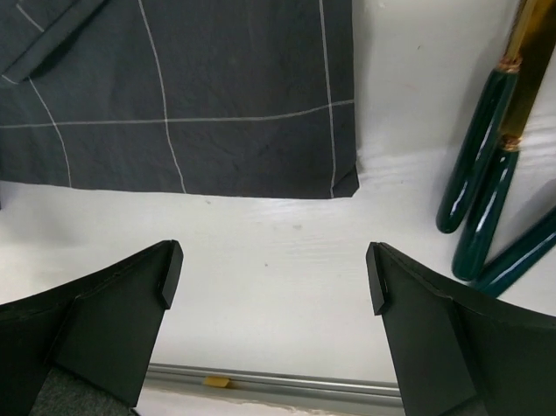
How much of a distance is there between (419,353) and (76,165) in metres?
0.250

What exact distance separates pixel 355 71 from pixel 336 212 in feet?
0.270

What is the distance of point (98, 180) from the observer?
0.249 metres

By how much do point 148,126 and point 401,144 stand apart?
0.486 feet

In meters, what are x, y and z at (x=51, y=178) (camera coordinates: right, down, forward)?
(-0.174, -0.022, 0.264)

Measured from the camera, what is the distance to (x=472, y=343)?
7.0cm

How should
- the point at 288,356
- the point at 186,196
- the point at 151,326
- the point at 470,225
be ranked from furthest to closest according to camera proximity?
the point at 288,356
the point at 186,196
the point at 470,225
the point at 151,326

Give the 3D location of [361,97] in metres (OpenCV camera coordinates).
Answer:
(0.040, -0.054, 0.164)

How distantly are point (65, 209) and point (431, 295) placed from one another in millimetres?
303

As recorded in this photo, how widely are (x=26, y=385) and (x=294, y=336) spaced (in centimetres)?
24.1

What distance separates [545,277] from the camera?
18.2cm

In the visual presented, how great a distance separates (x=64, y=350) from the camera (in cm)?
7.8

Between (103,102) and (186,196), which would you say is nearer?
(103,102)

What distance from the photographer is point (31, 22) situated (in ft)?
0.597

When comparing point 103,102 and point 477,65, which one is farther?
point 103,102

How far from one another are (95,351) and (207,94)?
0.139 m

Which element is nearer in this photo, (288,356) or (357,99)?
(357,99)

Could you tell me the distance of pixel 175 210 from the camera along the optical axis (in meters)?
0.252

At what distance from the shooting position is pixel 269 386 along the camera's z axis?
0.355m

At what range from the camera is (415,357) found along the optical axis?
10.1cm

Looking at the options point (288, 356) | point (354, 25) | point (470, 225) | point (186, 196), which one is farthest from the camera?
point (288, 356)

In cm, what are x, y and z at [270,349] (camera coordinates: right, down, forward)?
(-0.6, 12.8, 31.1)

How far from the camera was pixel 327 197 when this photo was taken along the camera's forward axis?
0.183 meters
